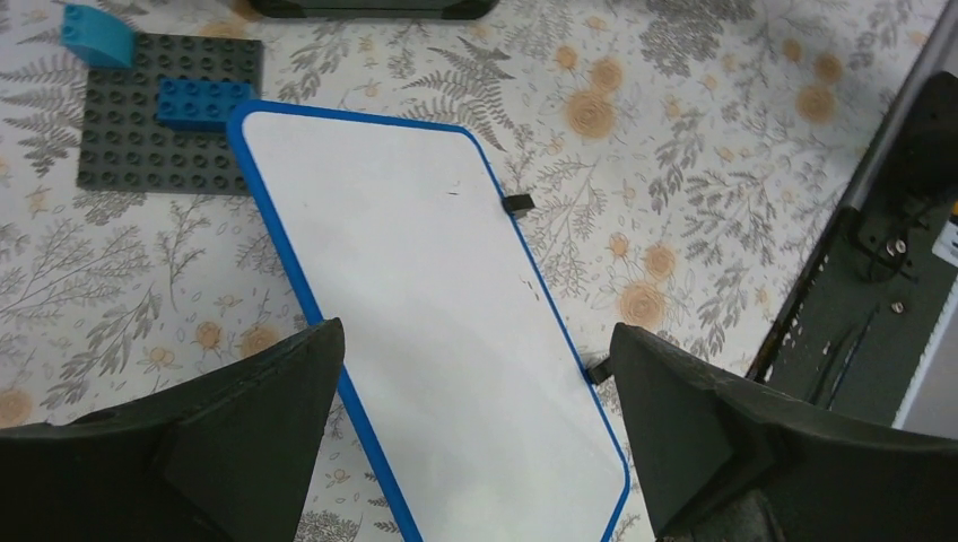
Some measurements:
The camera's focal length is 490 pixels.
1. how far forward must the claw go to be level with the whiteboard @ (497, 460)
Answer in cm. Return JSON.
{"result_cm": 0.8}
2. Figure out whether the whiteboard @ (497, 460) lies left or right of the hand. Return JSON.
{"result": "right"}
